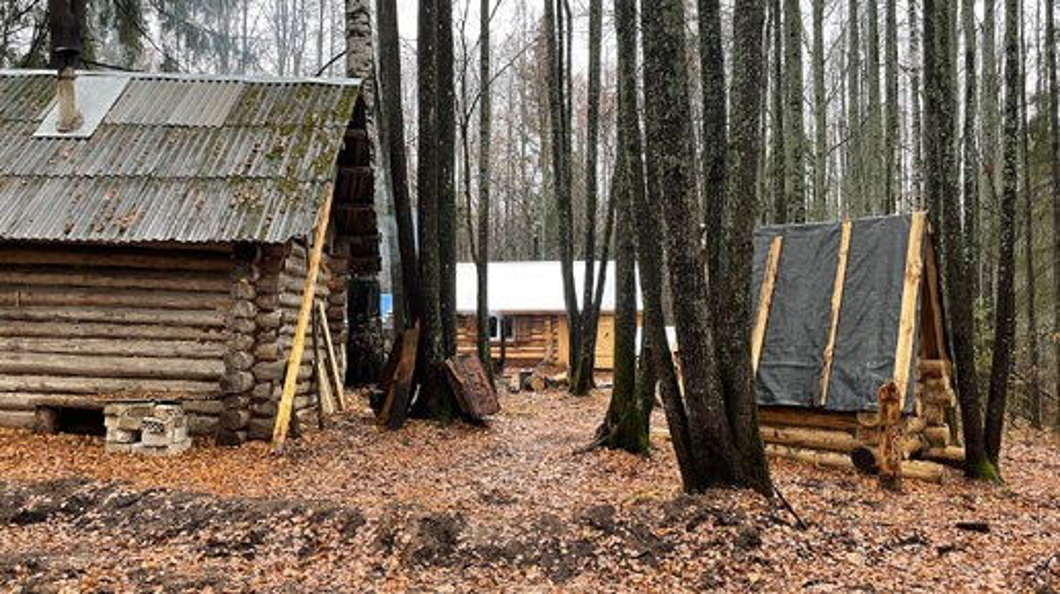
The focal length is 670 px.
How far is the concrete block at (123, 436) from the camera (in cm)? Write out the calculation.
Edge pixels: (106, 434), (139, 437)
Real size ~ 39.5 cm
Size in the image = sqrt((139 - 106)**2 + (437 - 434)**2) = 33 px
Distance = focal length * real size / size in the image = 670 * 39.5 / 33 = 802.0 cm
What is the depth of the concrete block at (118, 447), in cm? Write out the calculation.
Edge pixels: (104, 447), (132, 448)
Real size ~ 33.4 cm
Size in the image = sqrt((132 - 104)**2 + (448 - 447)**2) = 28 px
Distance = focal length * real size / size in the image = 670 * 33.4 / 28 = 799.2 cm
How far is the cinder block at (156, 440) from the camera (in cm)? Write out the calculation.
Edge pixels: (141, 438), (173, 442)
Real size ~ 37.2 cm
Size in the image = sqrt((173 - 141)**2 + (442 - 438)**2) = 32 px
Distance = focal length * real size / size in the image = 670 * 37.2 / 32 = 778.9 cm
